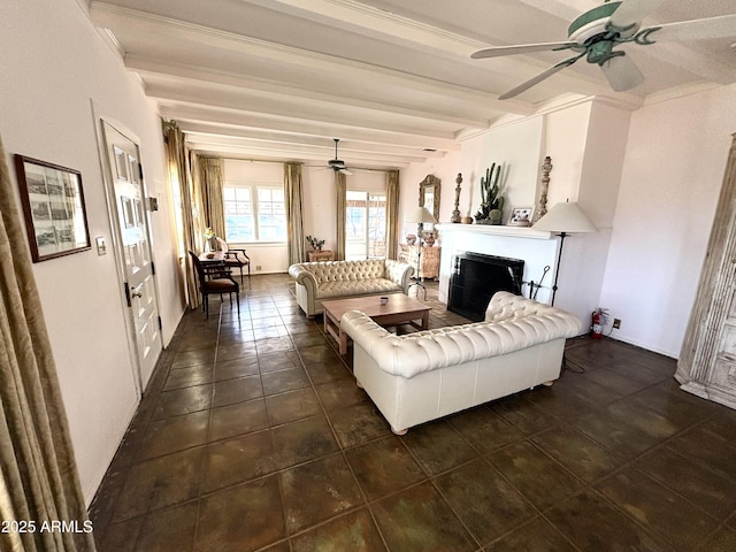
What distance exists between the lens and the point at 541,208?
377 centimetres

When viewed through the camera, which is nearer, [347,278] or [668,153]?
[668,153]

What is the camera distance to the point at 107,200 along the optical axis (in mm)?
2184

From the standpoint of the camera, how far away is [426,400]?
7.22 ft

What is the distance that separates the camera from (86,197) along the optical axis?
1894 millimetres

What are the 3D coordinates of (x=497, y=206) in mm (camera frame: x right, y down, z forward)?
(1850, -995, 4277)

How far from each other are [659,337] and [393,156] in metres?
5.72

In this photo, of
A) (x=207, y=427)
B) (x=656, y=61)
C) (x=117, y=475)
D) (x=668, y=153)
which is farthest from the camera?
(x=668, y=153)

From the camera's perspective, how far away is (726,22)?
1.29 metres

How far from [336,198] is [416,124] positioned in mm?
3821

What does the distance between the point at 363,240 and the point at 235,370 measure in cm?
624

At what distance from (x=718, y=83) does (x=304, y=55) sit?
393 centimetres

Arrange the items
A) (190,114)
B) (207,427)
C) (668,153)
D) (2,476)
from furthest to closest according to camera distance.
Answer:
1. (190,114)
2. (668,153)
3. (207,427)
4. (2,476)

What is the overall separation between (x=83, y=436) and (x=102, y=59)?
8.51 feet

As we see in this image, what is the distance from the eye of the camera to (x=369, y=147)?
6098mm

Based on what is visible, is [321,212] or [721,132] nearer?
[721,132]

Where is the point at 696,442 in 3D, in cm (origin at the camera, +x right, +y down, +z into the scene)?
(241, 122, 219)

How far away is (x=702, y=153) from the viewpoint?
10.2 feet

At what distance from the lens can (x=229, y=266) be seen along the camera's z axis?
5387mm

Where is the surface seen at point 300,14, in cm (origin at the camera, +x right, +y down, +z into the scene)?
(-42, -164, 187)

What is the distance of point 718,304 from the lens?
2.66 m

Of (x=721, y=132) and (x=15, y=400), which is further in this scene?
(x=721, y=132)

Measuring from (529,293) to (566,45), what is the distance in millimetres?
3023
